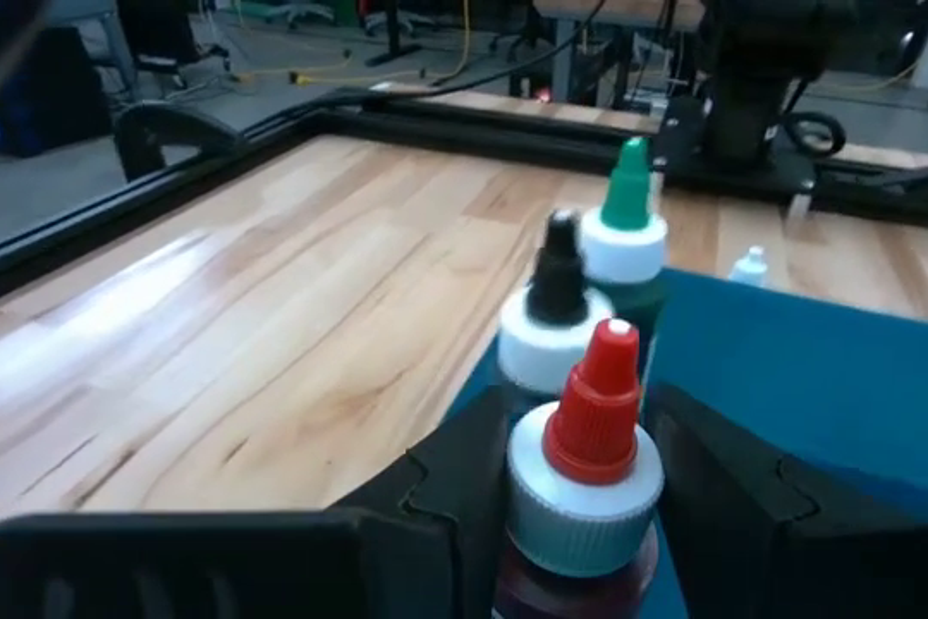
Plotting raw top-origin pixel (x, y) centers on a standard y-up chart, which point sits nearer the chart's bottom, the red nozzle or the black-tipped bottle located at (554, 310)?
The black-tipped bottle

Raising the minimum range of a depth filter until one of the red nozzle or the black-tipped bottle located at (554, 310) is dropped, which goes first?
The red nozzle

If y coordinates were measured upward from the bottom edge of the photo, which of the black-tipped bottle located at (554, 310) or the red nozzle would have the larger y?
The black-tipped bottle

